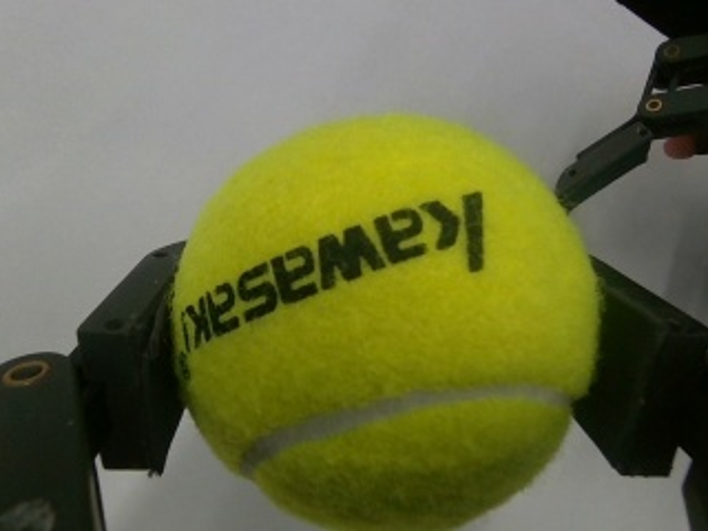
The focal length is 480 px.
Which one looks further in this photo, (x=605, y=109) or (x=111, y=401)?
(x=605, y=109)

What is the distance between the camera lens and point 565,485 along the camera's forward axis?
208mm

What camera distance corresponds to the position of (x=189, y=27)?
0.703ft

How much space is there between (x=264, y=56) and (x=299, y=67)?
17 mm

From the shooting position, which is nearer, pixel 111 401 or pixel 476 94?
pixel 111 401

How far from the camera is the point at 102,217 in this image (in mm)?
174

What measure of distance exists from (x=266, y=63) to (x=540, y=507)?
227 millimetres

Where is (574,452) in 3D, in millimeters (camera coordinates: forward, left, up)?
(214, -94, -81)

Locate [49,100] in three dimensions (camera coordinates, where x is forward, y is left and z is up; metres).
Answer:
(0.181, 0.121, 0.066)

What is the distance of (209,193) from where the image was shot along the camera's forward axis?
192 millimetres

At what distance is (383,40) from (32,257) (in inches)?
7.71

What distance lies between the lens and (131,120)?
191mm

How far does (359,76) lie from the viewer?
239 mm

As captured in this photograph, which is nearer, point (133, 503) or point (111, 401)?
point (111, 401)

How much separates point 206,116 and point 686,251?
0.266 metres

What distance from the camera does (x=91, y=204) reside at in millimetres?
175

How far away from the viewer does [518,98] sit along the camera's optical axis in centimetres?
27.3
